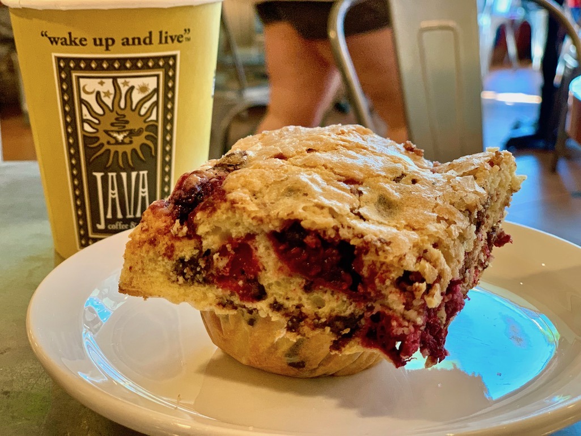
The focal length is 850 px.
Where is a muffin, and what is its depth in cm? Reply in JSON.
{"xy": [325, 248], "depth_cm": 25.6}
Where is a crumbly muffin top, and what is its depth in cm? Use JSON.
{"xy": [355, 191], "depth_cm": 26.9}
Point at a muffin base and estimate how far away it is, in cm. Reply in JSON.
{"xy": [280, 347], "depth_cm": 27.0}
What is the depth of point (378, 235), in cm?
24.9
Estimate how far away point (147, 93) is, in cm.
33.2
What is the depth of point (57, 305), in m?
0.29
